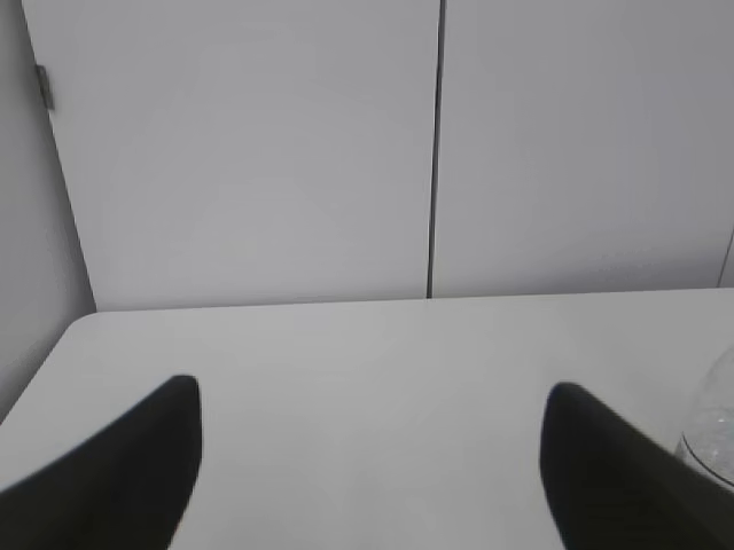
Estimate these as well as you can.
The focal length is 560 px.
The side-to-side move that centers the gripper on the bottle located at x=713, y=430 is 18.0 centimetres right.
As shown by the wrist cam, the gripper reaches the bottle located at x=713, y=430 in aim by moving down.
